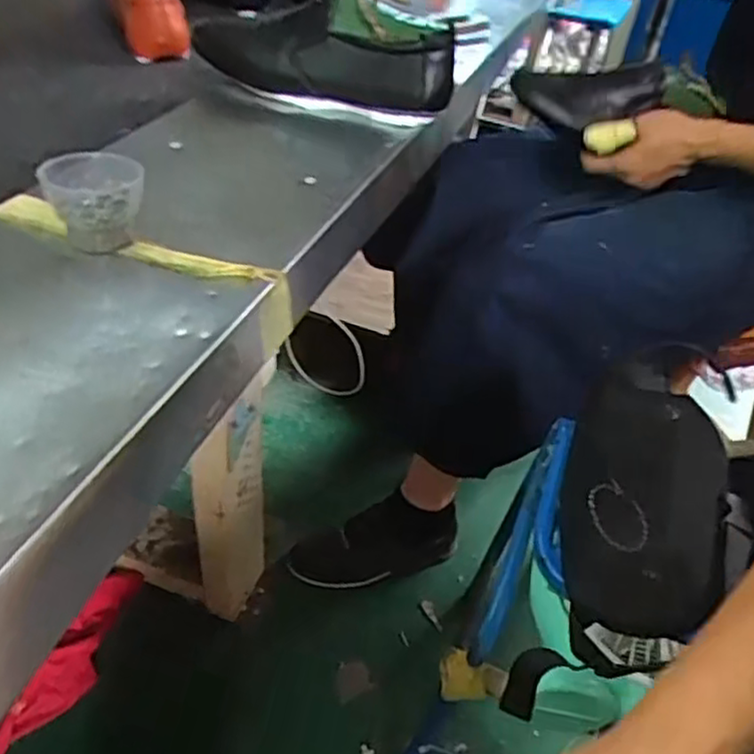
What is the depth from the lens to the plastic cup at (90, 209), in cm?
48.6
